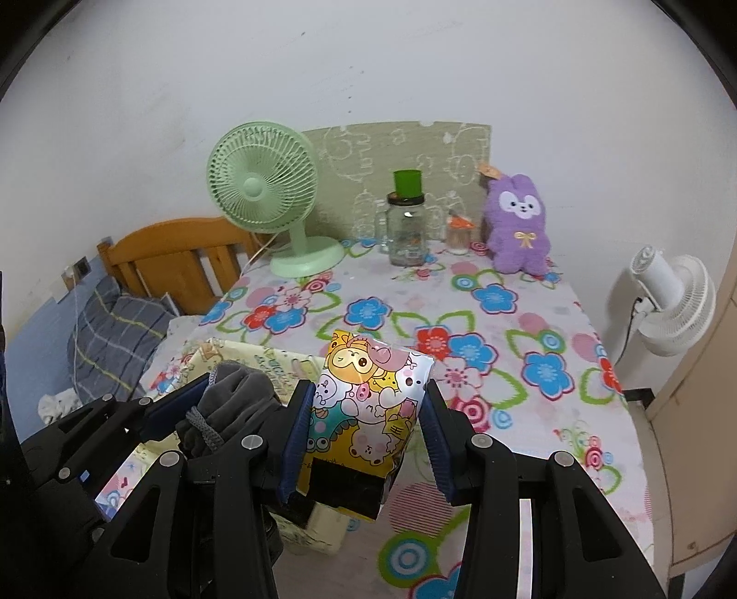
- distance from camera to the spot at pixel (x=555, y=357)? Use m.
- It's roughly 0.330 m from the lens.
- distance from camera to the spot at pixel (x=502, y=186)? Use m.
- It's roughly 0.493 m from the lens.
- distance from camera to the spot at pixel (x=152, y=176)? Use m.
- It's roughly 0.641 m from the lens.
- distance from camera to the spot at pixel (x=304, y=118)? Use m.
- It's roughly 0.518 m from the lens.
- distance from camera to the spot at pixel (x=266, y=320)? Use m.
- It's roughly 0.465 m from the lens.
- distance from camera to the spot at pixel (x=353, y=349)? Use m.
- It's roughly 0.119 m from the lens.
